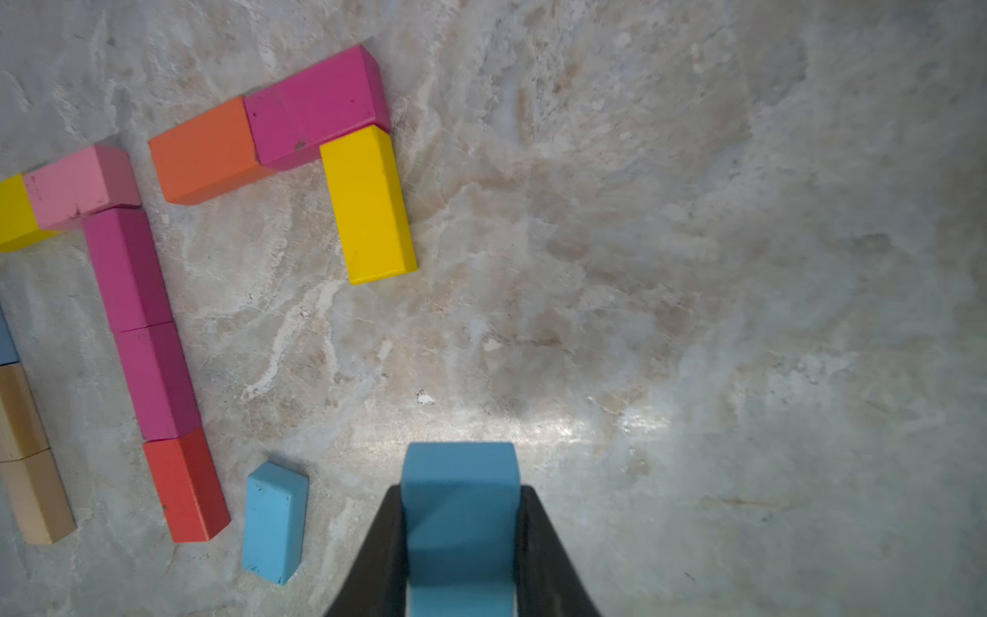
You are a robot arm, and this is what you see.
- narrower than 1.5 cm, the yellow block at (358, 157)? Return a boolean.
- False
- narrower than 1.6 cm, the small blue block at (275, 487)? Return a boolean.
- False
- Next: overall length of the small blue block at (275, 487). I need it in cm. No need to be exact.
- Approximately 6 cm
- Straight-line distance, the orange block at (203, 155) to the magenta block at (327, 101)? I need it in cm. No need to be exact.
- Approximately 7 cm
- From the camera's point of view, which is nearer: the small blue block at (275, 487) or the yellow block at (358, 157)?
- The yellow block
- The magenta block at (327, 101) — real length? I need it in cm. No need to be exact.
- Approximately 6 cm
- How far are the small blue block at (275, 487) and the yellow block at (358, 157) from each other? I need it in cm. No need to be exact.
- Approximately 16 cm
